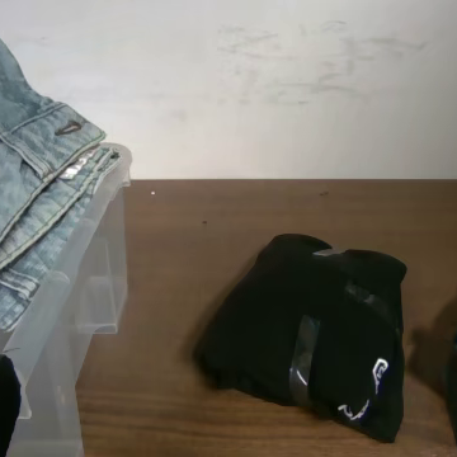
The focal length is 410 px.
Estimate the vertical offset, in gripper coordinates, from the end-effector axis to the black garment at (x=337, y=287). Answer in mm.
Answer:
Down: 98 mm.
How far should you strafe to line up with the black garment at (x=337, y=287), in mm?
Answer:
Right: 91 mm.
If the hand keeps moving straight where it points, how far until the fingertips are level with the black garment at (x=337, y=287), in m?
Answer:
~0.191 m.
